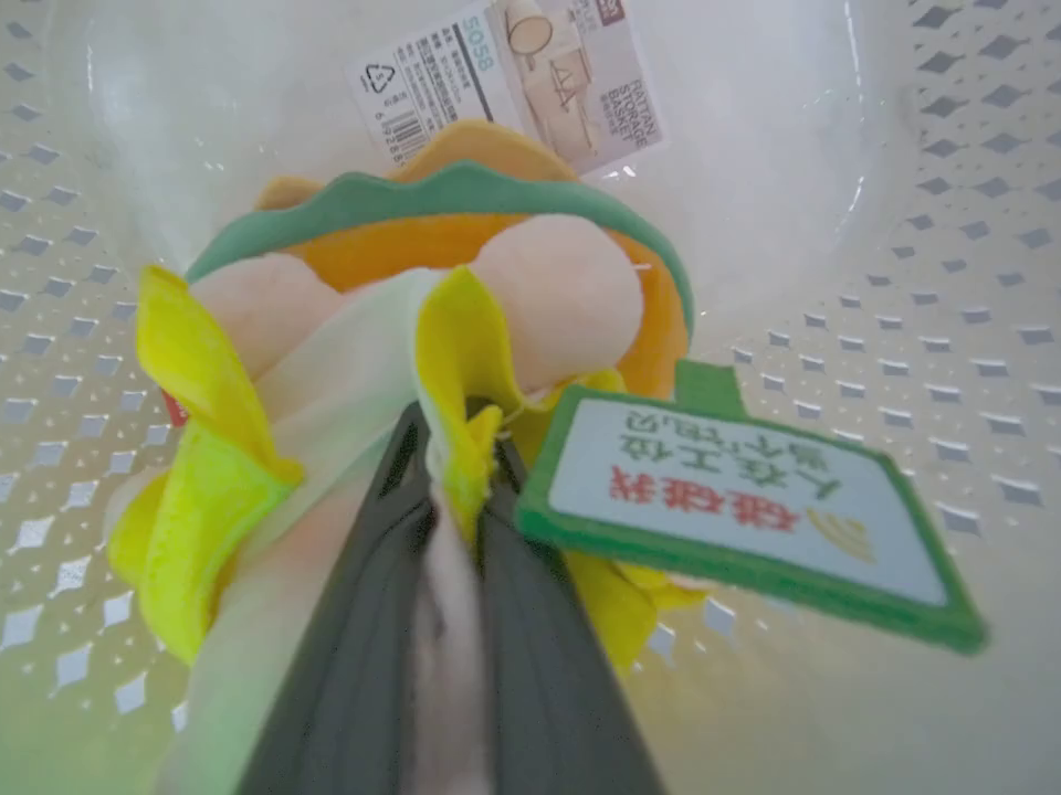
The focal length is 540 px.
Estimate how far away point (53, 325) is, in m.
0.136
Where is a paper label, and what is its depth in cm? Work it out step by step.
Pixel: (527, 64)
Endpoints: (353, 87), (650, 87)
Size in pixels = 650 - 353 = 297 px
True size ≈ 9.6 cm
Depth = focal length · true size / size in pixels = 540 · 9.6 / 297 = 17.5 cm
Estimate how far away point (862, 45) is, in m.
0.164
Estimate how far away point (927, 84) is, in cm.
15.7
